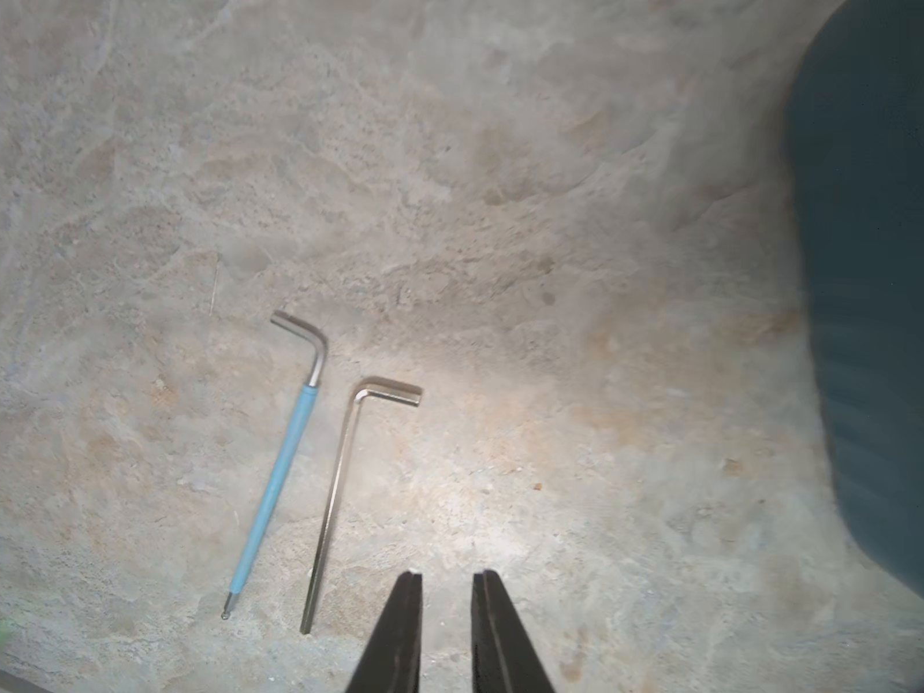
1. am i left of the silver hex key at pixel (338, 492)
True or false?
False.
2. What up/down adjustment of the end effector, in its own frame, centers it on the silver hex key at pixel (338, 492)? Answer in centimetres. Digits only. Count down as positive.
5
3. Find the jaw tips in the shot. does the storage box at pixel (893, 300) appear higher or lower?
Higher.
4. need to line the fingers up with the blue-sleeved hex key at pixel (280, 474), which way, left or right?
left
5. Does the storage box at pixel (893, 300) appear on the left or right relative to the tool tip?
right
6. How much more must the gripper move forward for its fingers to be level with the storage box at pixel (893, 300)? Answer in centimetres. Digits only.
5
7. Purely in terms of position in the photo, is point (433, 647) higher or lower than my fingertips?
Lower.
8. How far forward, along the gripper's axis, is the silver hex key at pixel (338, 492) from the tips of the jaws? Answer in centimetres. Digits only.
8
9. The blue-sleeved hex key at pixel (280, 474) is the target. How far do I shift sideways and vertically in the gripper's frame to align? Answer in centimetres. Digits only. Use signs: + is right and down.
(-8, 4)
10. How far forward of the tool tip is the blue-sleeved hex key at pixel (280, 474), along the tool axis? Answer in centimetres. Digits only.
8
